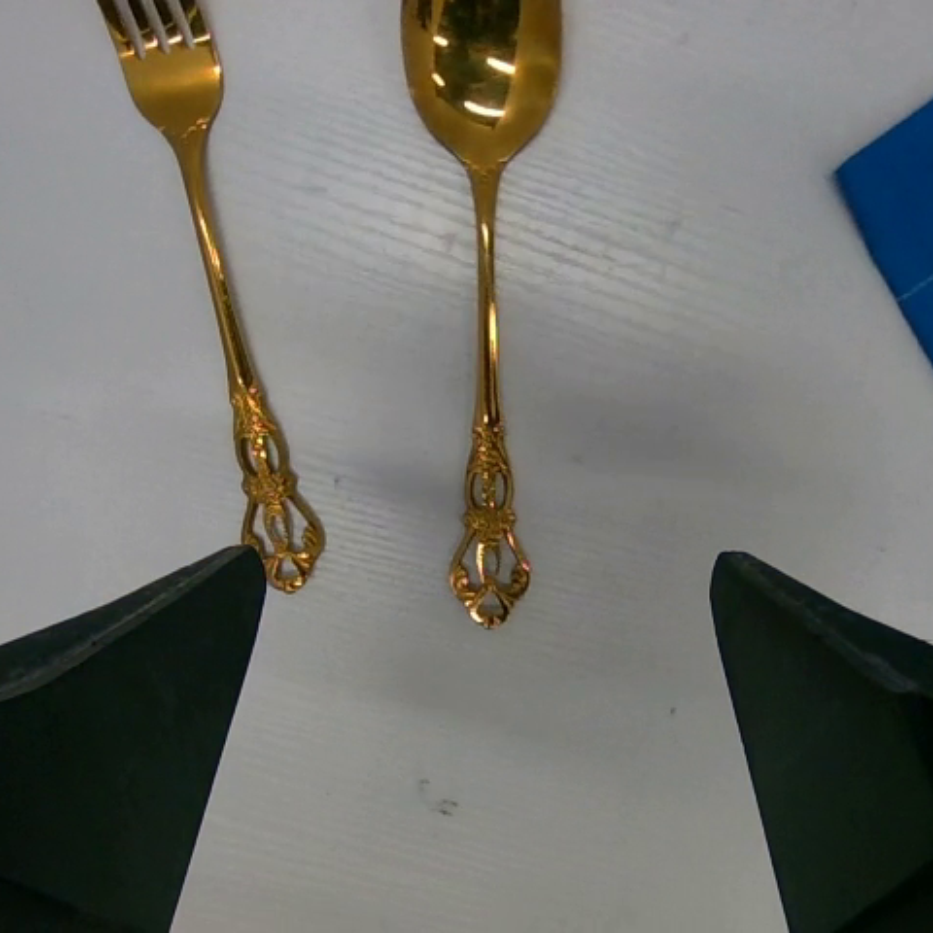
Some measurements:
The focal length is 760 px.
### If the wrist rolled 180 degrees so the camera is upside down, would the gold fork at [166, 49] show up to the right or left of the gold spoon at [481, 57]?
right

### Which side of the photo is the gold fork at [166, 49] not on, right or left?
right

